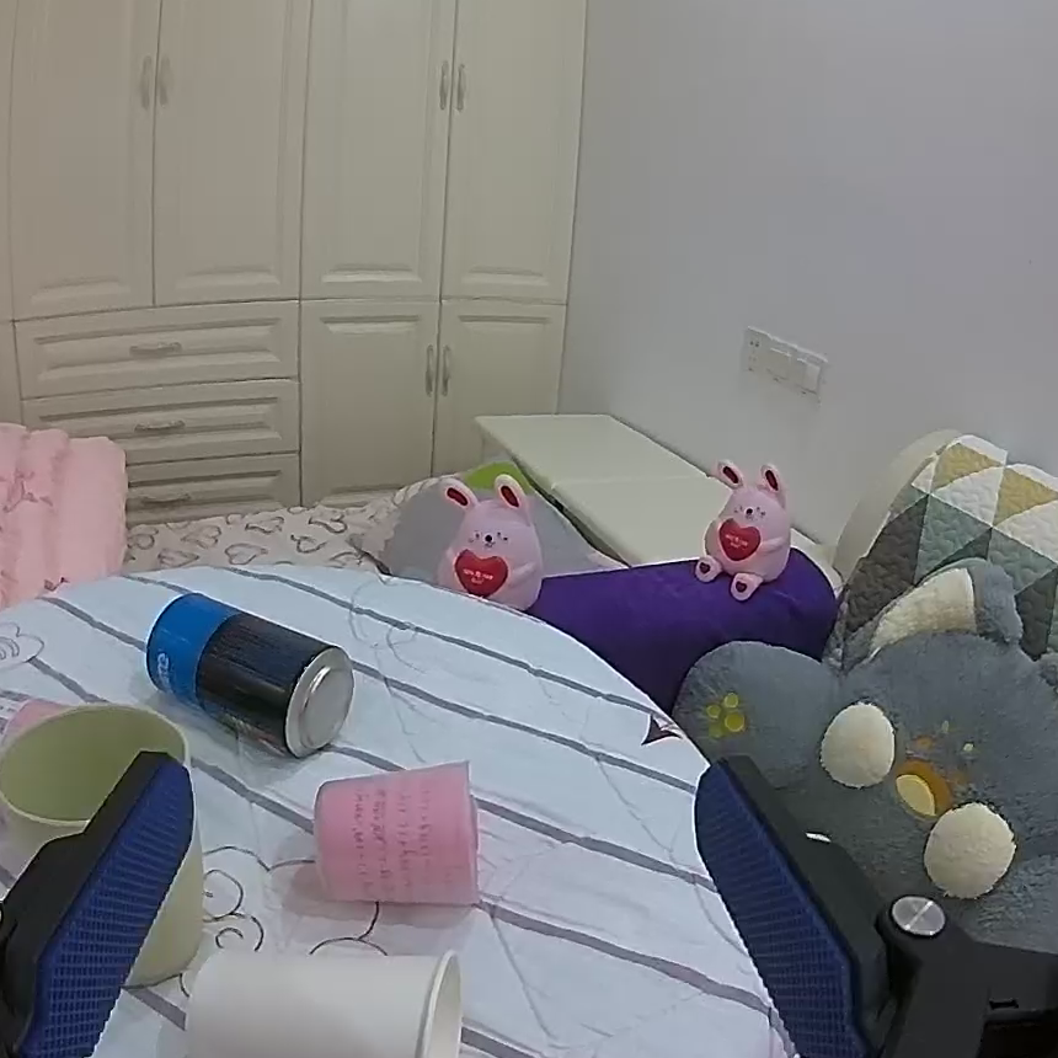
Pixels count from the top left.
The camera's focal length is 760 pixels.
Input: Which has more distance from the camera: the grey plush toy at <968, 769> or the small pink cup at <394, 837>?
Output: grey plush toy
Input: Report the point-to-point distance between the grey plush toy at <968, 769> and the small pink cup at <394, 837>. In centimeters, please. Roughly is fine. Just the number.
Output: 61
Input: Is the small pink cup at <394, 837> more than 3 cm wide, edge to edge? Answer yes or no.
Output: Yes.
